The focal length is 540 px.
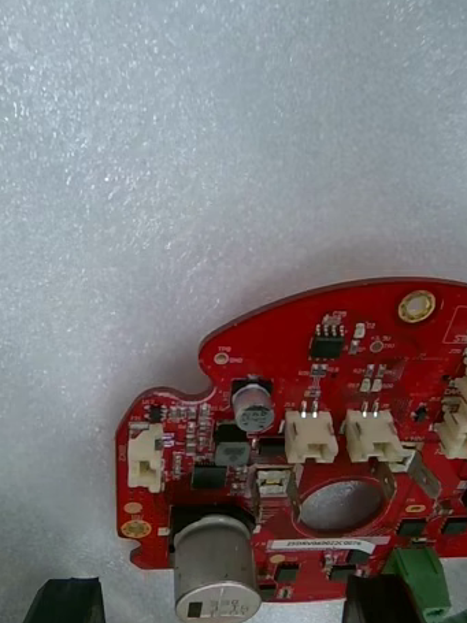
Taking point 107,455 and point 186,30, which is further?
point 107,455

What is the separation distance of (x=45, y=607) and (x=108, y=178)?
74 mm

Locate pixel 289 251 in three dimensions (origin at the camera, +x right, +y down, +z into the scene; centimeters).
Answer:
(0.9, -1.0, 9.2)

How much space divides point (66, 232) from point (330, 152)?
43mm

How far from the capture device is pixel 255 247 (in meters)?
0.091

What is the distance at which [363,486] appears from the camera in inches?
4.21

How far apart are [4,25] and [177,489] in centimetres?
7.9

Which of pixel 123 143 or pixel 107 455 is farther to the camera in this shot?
pixel 107 455

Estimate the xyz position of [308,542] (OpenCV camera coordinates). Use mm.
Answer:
(16, 50, 114)

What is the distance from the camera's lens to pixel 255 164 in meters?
0.085

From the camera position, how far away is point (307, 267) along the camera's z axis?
9.3cm

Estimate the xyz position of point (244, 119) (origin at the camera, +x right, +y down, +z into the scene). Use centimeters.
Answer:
(0.2, -2.9, 8.3)

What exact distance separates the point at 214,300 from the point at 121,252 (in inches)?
0.69

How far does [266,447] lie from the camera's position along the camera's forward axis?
9.3 centimetres

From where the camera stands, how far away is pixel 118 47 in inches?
3.02

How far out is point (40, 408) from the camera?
0.097m

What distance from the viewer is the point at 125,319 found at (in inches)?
3.63

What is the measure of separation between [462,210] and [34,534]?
0.103 meters

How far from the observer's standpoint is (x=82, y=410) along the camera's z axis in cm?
9.8

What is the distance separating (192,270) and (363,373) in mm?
33

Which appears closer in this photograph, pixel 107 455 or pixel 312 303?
pixel 312 303
